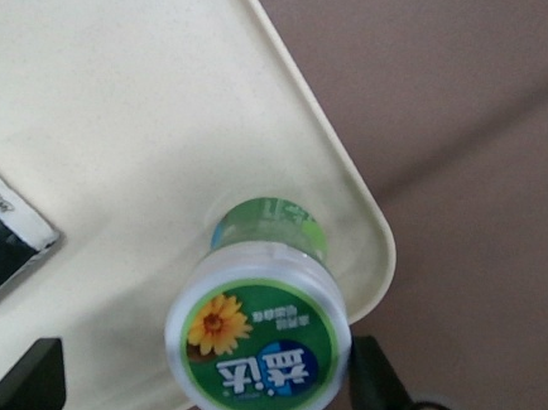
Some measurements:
According to the wrist camera, the small cylindrical green gum bottle at [258, 341] sits relative to the claw's center line at 0.8 centimeters up.
With the gripper as reference, the small cylindrical green gum bottle at [258, 341] sits to the right.
